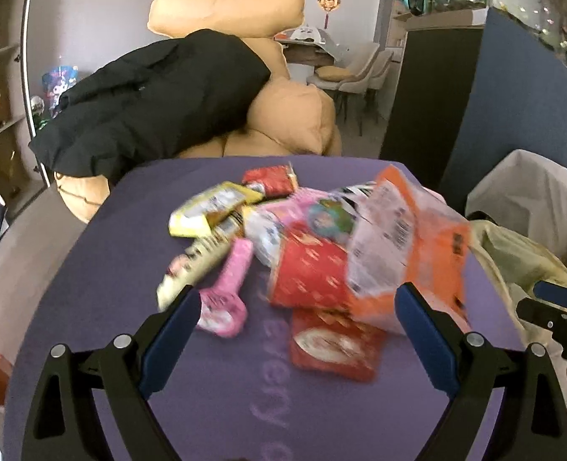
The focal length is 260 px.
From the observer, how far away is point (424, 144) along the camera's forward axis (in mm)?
566

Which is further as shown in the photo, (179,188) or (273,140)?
(273,140)

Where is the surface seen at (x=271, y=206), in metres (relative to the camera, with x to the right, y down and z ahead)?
(-0.011, -0.022, 0.233)

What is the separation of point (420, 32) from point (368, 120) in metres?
2.327

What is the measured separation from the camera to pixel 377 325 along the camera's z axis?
175mm

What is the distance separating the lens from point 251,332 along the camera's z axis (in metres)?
0.201

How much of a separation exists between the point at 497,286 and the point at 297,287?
0.846 ft

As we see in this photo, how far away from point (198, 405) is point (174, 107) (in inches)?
20.88

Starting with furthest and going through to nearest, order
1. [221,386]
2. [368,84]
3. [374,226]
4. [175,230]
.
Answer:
[368,84] → [175,230] → [374,226] → [221,386]

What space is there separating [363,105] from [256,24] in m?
2.230

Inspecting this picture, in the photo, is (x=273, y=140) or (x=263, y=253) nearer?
(x=263, y=253)

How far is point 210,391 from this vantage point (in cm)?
15.7

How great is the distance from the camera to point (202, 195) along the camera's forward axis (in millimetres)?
305

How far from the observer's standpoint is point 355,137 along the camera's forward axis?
2.150m

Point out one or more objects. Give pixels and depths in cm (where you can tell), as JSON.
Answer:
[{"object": "red cup", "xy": [312, 275], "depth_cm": 17.8}, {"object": "big orange bag", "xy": [417, 254], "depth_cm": 21.4}, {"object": "purple table", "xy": [342, 434], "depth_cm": 13.3}, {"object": "pink wrapper", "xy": [228, 292], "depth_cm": 21.1}, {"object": "flat red packet", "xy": [335, 346], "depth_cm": 17.2}, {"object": "lined bin", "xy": [522, 262]}]

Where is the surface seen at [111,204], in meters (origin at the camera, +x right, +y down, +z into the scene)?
(-0.266, -0.037, 0.332)

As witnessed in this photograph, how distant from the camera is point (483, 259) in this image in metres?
0.263

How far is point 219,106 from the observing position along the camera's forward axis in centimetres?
52.4
